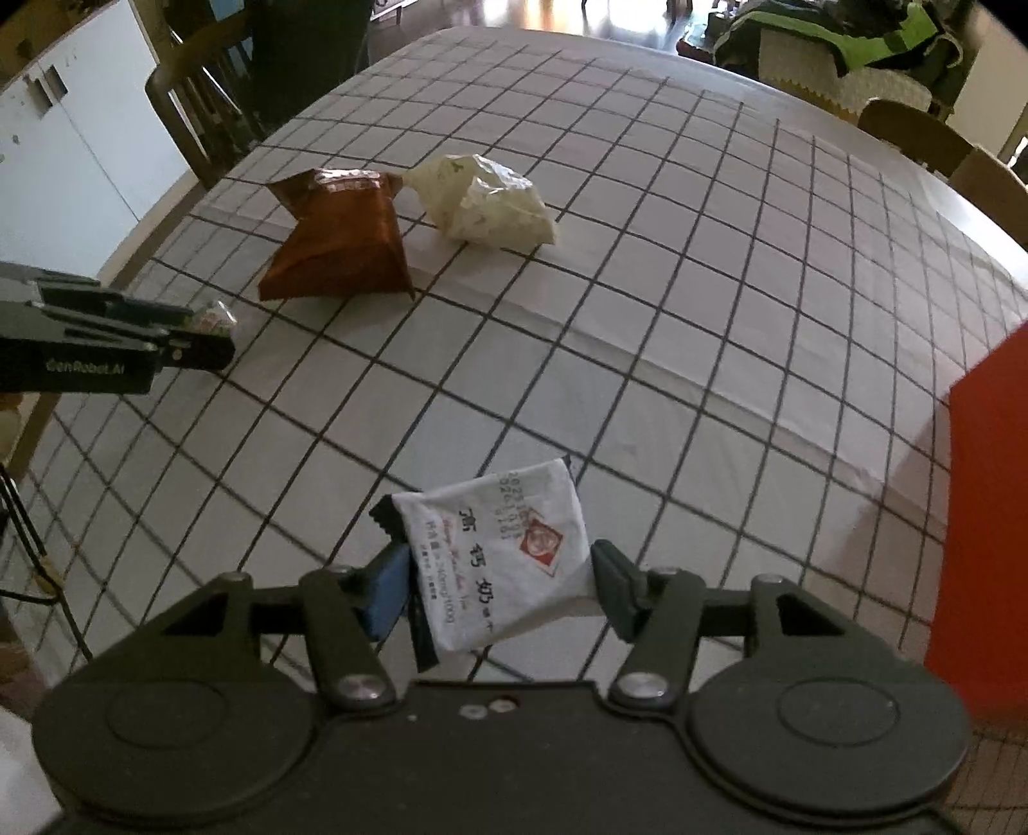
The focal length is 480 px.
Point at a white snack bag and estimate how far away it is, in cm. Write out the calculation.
Pixel: (501, 546)
Edge pixels: (418, 576), (584, 528)
Apparent span = √((584 - 418)² + (576 - 528)²) = 173 px
True span ≈ 4.8 cm
Depth = focal length × true span / apparent span = 480 × 4.8 / 173 = 13.3 cm
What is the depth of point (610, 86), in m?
0.339
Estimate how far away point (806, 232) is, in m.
0.262
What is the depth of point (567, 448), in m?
0.210
